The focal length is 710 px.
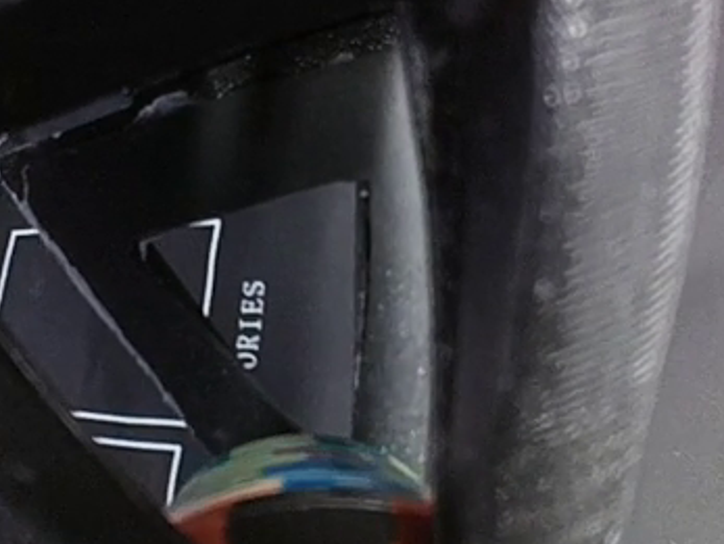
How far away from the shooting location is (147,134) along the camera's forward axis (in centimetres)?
8.4

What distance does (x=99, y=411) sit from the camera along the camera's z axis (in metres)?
0.220

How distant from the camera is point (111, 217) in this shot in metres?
0.085

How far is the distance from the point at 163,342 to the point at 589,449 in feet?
0.196

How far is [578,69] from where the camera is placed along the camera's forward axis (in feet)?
0.114

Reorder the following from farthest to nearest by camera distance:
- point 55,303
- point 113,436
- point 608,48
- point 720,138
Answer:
point 55,303 > point 113,436 > point 720,138 > point 608,48

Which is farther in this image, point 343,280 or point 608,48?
point 343,280

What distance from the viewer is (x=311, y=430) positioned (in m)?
0.201

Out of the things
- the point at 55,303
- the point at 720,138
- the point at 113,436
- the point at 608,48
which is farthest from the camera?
the point at 55,303

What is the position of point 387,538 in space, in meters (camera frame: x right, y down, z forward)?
(0.003, 0.027, 0.069)

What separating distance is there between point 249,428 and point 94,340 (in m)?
0.158

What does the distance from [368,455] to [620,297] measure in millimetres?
49

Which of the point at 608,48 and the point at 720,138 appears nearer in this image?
the point at 608,48

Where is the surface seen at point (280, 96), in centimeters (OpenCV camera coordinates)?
(-1.0, -2.1, 8.3)

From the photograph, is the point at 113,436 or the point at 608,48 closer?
the point at 608,48

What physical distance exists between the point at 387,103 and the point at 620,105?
5.2 cm

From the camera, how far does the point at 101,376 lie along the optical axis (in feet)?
0.738

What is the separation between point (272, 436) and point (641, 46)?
0.071m

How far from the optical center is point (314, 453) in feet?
0.269

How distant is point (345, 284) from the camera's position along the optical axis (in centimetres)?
21.4

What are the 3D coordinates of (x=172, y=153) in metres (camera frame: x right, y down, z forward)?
(-0.023, -0.014, 0.084)

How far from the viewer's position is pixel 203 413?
0.090 meters

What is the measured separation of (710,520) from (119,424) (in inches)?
6.92
